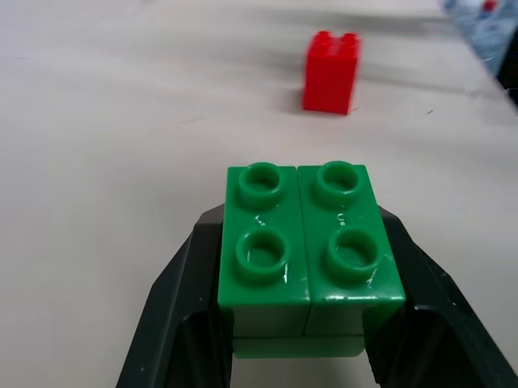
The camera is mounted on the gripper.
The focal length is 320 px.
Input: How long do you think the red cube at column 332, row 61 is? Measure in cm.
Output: 4.3 centimeters
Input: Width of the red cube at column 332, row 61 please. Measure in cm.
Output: 2.8 centimeters
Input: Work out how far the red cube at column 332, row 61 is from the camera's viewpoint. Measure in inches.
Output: 7.0 inches
